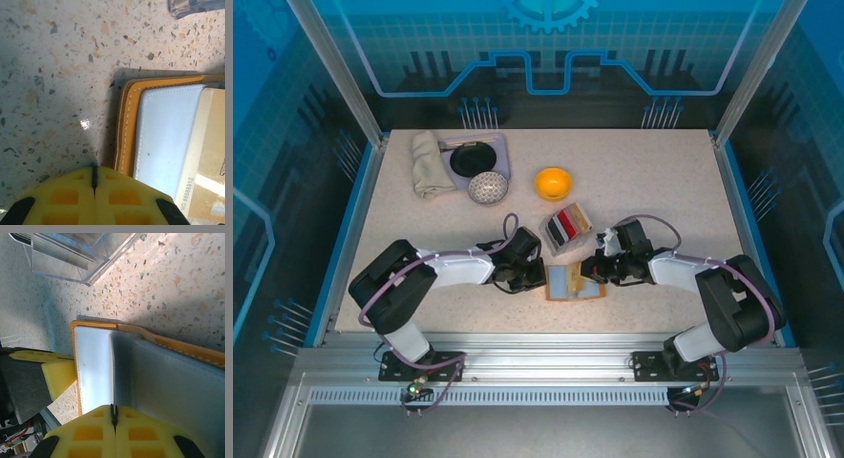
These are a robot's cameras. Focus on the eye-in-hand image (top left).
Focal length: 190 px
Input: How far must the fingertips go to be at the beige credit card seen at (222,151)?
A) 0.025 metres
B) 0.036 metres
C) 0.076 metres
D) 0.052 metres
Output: C) 0.076 metres
